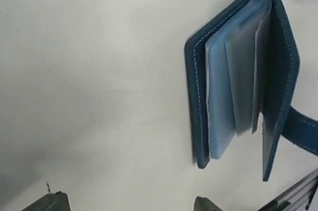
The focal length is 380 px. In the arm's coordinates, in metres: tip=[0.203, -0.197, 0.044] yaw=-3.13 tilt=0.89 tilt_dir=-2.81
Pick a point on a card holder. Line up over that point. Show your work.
Card holder: at (240, 79)
Spot straight below the gripper: (67, 163)
Gap right in the picture ≈ 0.134 m
Gap up in the picture ≈ -0.003 m
Picture right, in the arm's axes = (cos(yaw), sin(yaw)) = (cos(-3.13), sin(-3.13)) = (-1.000, -0.012)
Picture up, in the arm's axes = (-sin(yaw), cos(yaw)) = (0.012, -1.000)
Move = gap right × picture right + gap up × picture up = 0.134 × (-1.000, -0.012) + (-0.003) × (0.012, -1.000) = (-0.134, 0.001) m
New position = tip + move = (0.203, -0.197) + (-0.134, 0.001) = (0.069, -0.196) m
Distance to move = √((-0.134)² + 0.001²) = 0.134 m
Already lined up (within 0.02 m)? 0.134 ≥ 0.02, so no
